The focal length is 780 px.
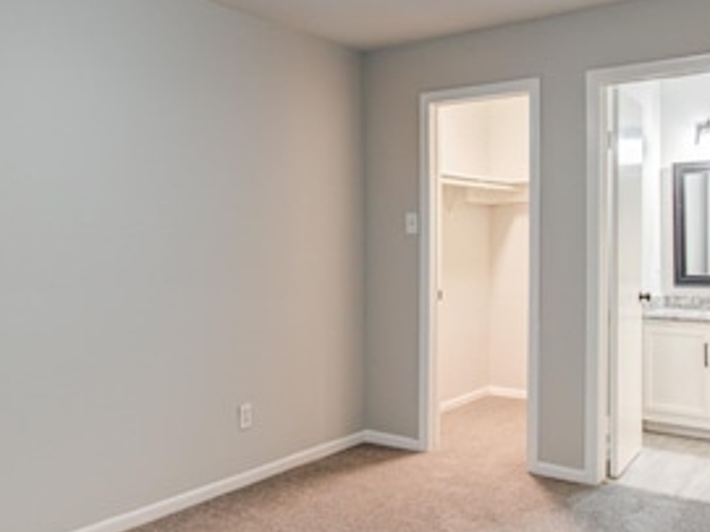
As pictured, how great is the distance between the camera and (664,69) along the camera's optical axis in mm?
3793

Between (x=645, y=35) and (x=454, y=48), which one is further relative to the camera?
(x=454, y=48)

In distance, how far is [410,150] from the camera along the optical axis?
4.74 meters

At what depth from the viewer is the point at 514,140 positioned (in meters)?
6.08

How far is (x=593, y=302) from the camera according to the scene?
4073 millimetres

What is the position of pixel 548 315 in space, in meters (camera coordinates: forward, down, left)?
(4.22, 0.26, -1.05)

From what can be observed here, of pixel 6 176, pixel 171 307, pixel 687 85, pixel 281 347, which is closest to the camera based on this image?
pixel 6 176

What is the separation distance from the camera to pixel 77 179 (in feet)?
10.7

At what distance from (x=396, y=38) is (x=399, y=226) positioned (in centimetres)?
113

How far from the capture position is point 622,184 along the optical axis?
13.8 ft

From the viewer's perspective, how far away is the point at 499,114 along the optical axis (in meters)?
6.08

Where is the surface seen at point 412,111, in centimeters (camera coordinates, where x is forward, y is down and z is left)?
(471, -95, -35)

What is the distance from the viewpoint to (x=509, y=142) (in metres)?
6.09

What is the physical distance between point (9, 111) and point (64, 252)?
61 centimetres

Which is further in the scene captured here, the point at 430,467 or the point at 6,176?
the point at 430,467

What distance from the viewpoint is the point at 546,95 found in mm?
4183

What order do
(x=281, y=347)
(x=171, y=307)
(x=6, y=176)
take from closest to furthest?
(x=6, y=176) < (x=171, y=307) < (x=281, y=347)

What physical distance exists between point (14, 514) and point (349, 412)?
2.24 m

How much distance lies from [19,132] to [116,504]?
1.65 meters

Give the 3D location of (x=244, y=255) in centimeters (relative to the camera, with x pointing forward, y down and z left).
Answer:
(409, -6, 58)

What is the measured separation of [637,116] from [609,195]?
2.44 feet

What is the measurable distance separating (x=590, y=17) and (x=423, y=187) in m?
1.34

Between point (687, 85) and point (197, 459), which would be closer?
point (197, 459)
